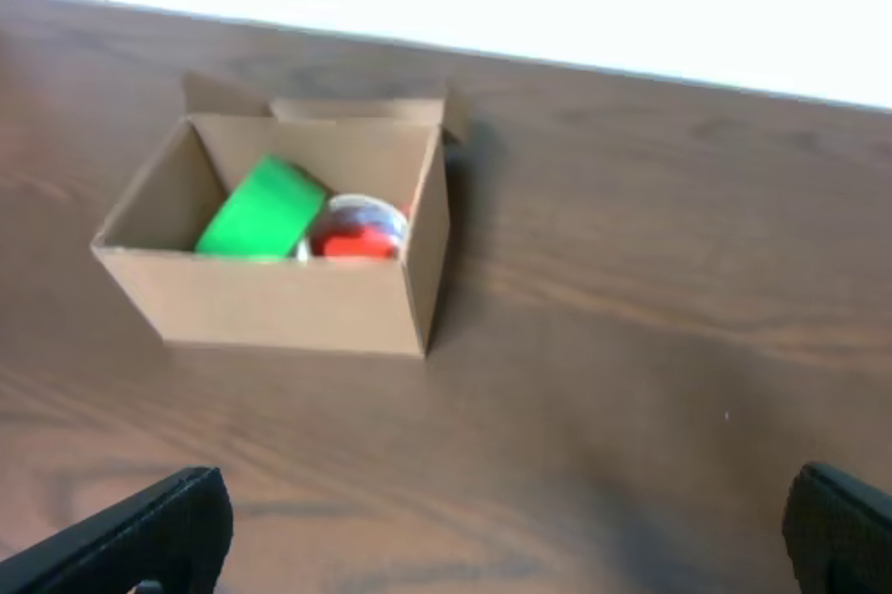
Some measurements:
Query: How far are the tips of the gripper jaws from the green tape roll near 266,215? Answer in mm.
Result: 360
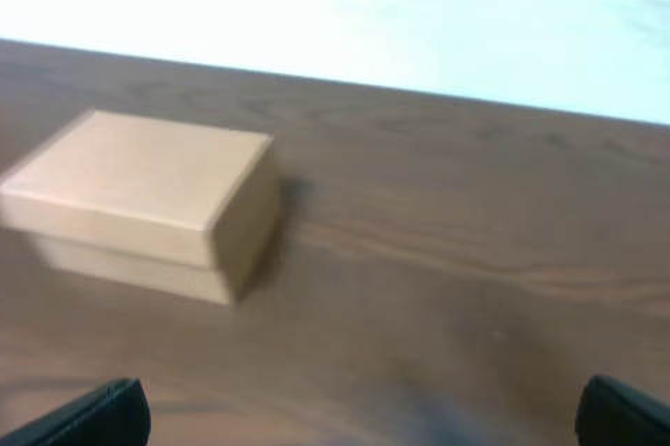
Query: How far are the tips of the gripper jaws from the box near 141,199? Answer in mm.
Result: 328
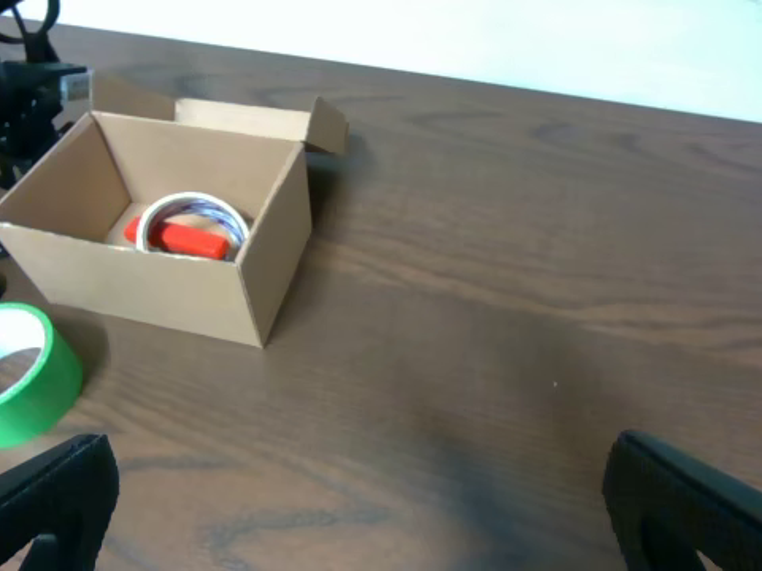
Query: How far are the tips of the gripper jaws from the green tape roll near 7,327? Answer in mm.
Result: 381
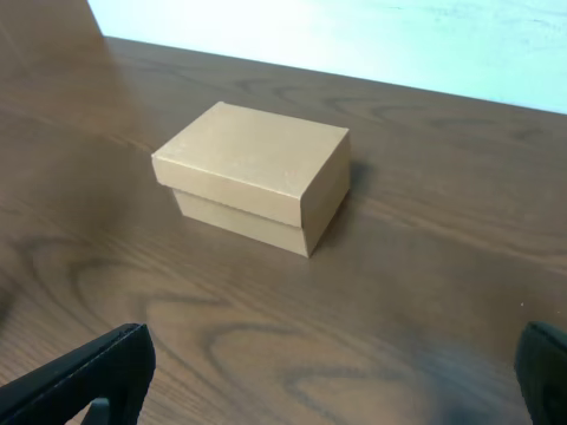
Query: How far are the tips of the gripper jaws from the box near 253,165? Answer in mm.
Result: 350
